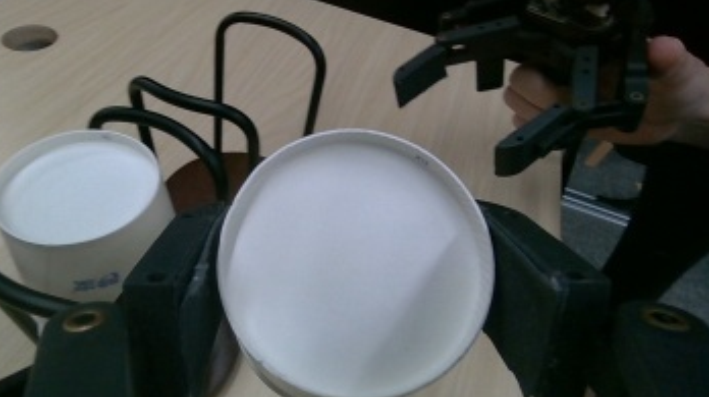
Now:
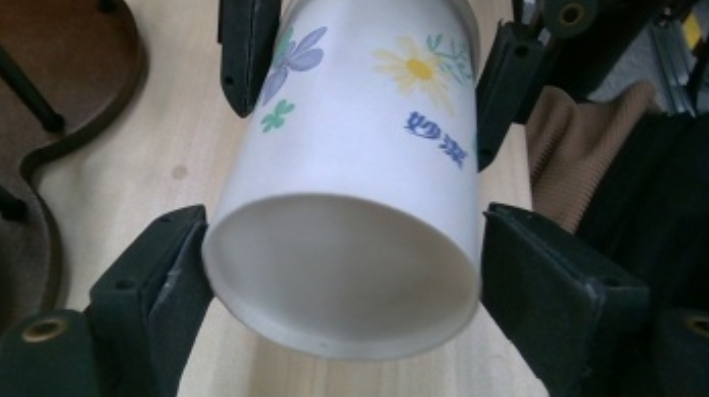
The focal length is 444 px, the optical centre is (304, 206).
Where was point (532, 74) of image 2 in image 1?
moved
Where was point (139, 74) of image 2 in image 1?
hidden
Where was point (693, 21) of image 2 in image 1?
out of view
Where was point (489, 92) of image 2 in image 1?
moved
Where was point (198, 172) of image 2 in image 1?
hidden
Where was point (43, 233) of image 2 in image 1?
hidden
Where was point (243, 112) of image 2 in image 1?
hidden
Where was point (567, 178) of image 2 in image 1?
hidden
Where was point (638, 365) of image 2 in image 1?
on the gripper
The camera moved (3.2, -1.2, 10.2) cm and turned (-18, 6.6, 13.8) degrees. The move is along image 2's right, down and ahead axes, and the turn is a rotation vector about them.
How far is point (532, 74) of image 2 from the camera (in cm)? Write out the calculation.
Match in image 1: it moved, so can't triangulate
Depth ≈ 10.3 cm
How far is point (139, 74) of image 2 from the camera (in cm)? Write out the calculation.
Match in image 1: hidden, so can't triangulate
Depth ≈ 19.5 cm
